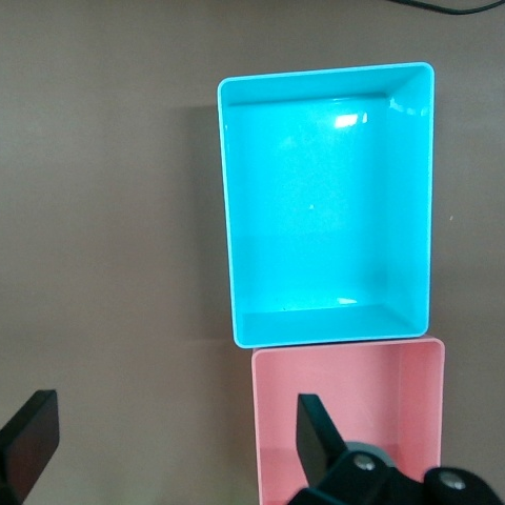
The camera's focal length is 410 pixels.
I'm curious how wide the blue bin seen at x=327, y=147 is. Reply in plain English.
The span of the blue bin seen at x=327, y=147 from edge to edge is 0.257 meters.
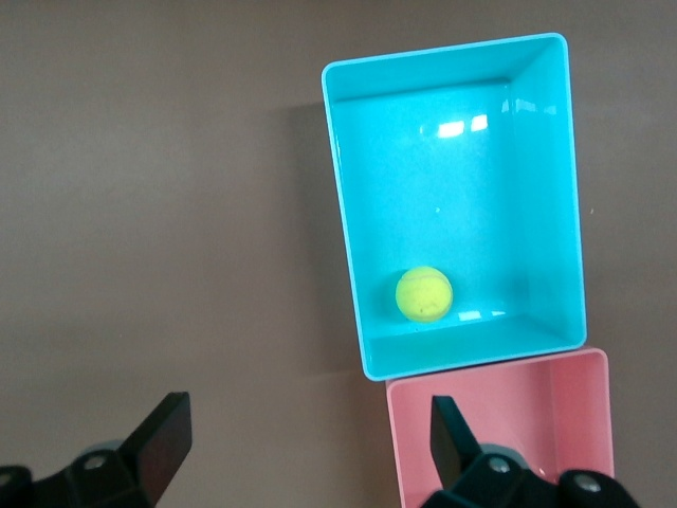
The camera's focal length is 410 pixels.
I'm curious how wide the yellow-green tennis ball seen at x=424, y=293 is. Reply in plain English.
The span of the yellow-green tennis ball seen at x=424, y=293 from edge to edge is 0.063 meters.
